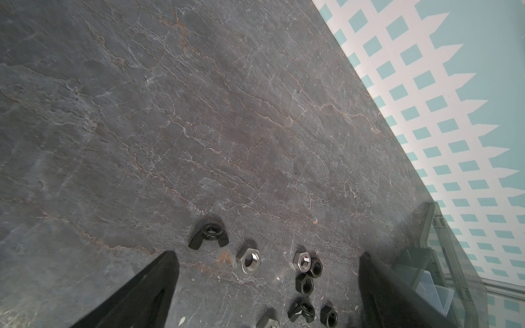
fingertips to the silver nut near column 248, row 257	12 centimeters
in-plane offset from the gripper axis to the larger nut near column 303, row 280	right: 5 centimeters and down: 14 centimeters
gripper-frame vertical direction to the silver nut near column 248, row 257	down
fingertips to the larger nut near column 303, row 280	17 centimeters
